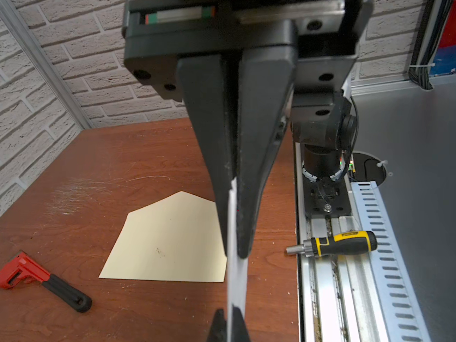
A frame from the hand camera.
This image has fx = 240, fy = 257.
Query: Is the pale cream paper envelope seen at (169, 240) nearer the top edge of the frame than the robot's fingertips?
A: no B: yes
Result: B
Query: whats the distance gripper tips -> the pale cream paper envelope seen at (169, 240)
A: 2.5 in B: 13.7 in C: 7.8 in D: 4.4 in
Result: B
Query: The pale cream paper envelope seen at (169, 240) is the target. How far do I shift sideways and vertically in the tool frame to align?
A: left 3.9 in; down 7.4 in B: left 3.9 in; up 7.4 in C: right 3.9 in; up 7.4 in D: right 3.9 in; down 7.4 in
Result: A
